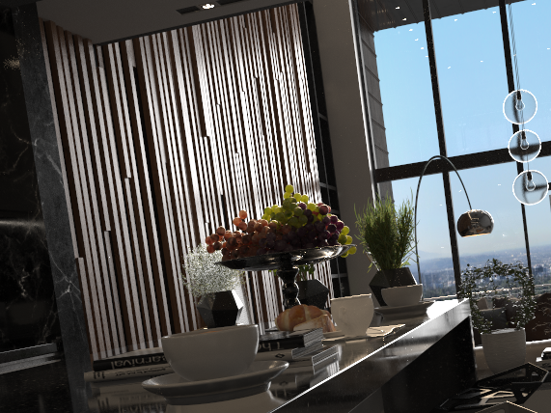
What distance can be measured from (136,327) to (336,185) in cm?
592

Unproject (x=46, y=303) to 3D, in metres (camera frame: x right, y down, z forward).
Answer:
(-0.97, 0.42, 3.66)

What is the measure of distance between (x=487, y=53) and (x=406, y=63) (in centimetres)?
95

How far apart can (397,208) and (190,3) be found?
6348 millimetres

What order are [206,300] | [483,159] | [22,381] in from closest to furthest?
[22,381], [206,300], [483,159]

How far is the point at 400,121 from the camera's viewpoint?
33.8 feet

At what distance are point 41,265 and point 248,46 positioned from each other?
3.89 meters

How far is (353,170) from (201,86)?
4448 millimetres

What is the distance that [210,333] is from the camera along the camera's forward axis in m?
0.83

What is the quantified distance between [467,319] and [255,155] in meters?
4.57

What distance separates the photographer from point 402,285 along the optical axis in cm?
237

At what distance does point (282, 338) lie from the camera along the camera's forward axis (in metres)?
1.10

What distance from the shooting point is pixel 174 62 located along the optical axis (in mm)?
5648

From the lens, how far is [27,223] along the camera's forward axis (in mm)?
3703

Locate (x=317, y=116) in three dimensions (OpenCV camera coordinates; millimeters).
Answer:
(488, -999, 9828)

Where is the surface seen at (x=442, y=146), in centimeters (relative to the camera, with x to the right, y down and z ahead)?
(196, -70, 1002)

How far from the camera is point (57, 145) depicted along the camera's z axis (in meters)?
3.90

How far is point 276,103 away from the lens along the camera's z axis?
302 inches

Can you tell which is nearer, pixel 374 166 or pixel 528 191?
pixel 528 191

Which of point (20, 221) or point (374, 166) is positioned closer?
point (20, 221)

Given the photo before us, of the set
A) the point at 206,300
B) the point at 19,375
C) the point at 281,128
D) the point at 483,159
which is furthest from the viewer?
the point at 483,159

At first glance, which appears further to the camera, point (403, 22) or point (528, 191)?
point (403, 22)

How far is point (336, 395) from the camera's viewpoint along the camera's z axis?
0.91 metres
